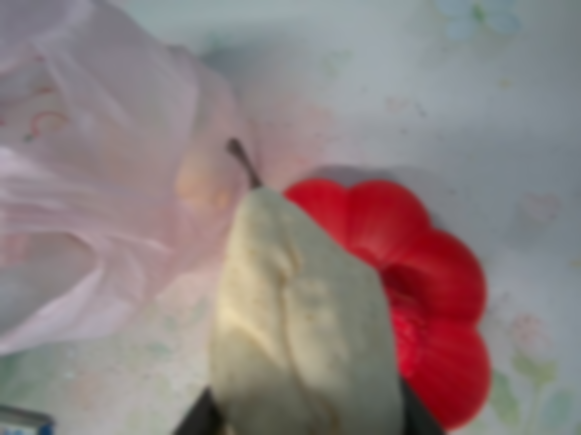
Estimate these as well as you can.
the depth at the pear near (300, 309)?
2.6 in.
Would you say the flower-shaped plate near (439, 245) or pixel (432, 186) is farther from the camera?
Pixel (432, 186).
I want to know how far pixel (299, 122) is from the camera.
13.7 in.
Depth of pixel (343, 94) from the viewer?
13.6 in.
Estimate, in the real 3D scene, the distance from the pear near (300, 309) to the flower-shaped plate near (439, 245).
8.6 in.
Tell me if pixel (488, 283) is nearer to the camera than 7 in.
Nope.
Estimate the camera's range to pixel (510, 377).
9.1 in.
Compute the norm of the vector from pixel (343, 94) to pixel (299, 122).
2.9 in.
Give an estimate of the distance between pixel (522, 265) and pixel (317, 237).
11.7 in.
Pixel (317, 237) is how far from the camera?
3.2 in.
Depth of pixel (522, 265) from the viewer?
9.9 in.
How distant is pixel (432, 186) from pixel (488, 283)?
4.5 in.
